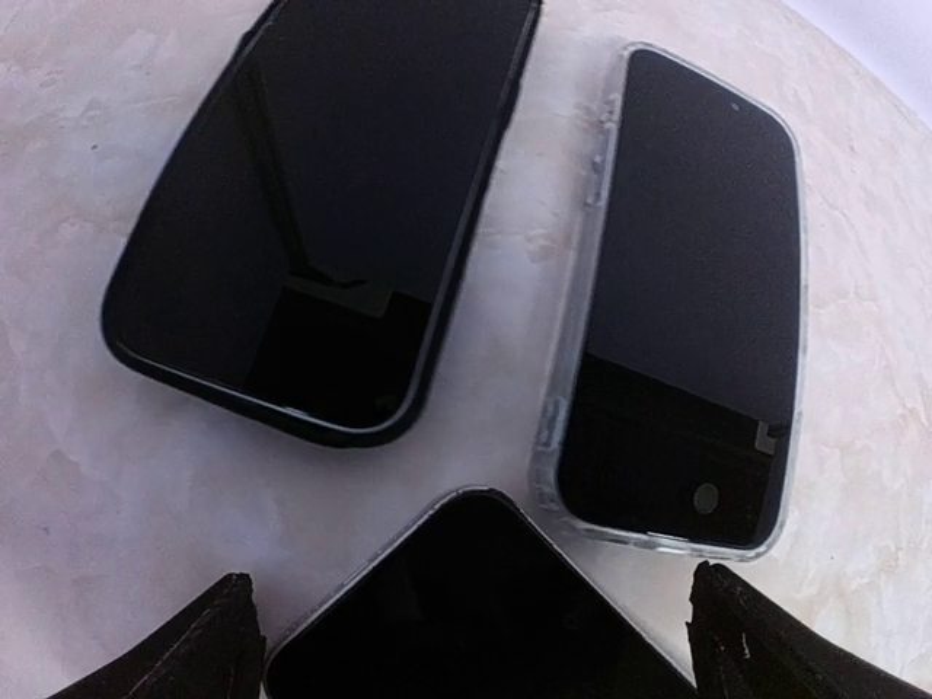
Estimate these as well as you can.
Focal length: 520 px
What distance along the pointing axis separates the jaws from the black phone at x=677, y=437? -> I'd say 3.4cm.
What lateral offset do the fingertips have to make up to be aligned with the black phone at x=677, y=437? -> For the black phone at x=677, y=437: 5.0cm to the right.
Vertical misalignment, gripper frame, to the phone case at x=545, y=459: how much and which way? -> Approximately 1.6cm up.
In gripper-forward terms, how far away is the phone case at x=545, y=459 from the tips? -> Something like 2.8cm.
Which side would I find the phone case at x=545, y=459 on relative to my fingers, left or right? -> right
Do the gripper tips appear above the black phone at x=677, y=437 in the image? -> No.
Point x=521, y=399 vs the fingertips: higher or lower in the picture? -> Point x=521, y=399 is higher in the picture.
